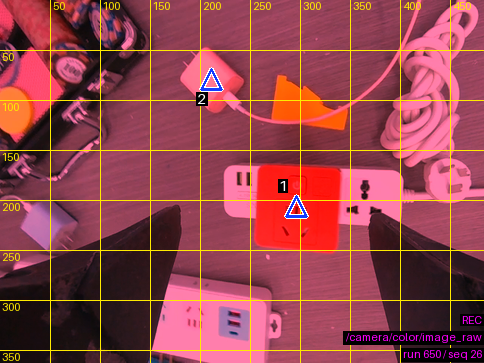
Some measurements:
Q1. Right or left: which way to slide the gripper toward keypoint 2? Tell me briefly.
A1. It's left for keypoint 2.

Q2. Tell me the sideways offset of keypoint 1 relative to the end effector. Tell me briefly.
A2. For keypoint 1: 1.4 centimeters to the right.

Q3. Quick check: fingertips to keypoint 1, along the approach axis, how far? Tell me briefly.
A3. Close to 5.1 centimeters.

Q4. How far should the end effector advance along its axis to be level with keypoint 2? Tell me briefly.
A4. 17.8 centimeters forward.

